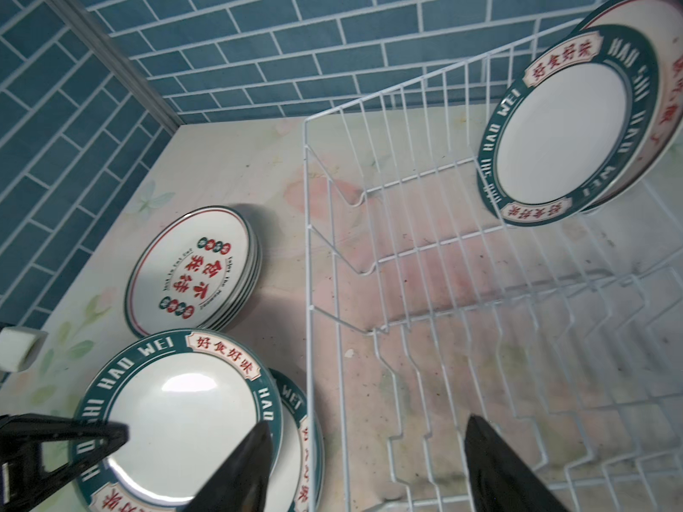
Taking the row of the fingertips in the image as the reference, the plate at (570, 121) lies above it.
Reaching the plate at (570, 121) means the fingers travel 8.5 inches right, 3.2 inches up and 10.6 inches forward.
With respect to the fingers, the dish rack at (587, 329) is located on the right.
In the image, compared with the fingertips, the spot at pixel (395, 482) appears lower.
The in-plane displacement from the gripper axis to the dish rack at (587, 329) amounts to 8.8 inches right and 3.6 inches down.
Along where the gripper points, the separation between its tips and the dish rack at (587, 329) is 6.6 inches.
